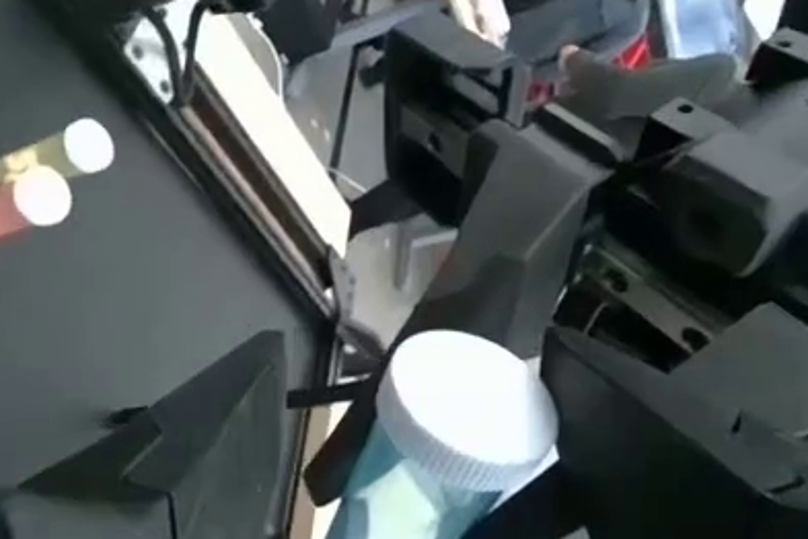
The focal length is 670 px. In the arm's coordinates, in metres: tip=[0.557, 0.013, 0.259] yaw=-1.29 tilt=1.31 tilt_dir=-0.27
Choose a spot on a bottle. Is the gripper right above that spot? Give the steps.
Bottle: pixel (395, 482)
Going straight down, the gripper lands at: (412, 354)
Gap right in the image ≈ -0.002 m
Gap up in the image ≈ -0.020 m
Image right, in the arm's axes = (cos(yaw), sin(yaw)) = (cos(-1.29), sin(-1.29)) = (0.277, -0.961)
Image up, in the arm's axes = (-sin(yaw), cos(yaw)) = (0.961, 0.277)
Move = gap right × image right + gap up × image up = -0.002 × (0.277, -0.961) + (-0.020) × (0.961, 0.277) = (-0.020, -0.004) m
Target = tip + move = (0.557, 0.013) + (-0.020, -0.004) = (0.537, 0.009) m
Length of the move = √((-0.020)² + (-0.004)²) = 0.02040 m
Lined up (within 0.02 m)? 0.02040 ≥ 0.02, so no
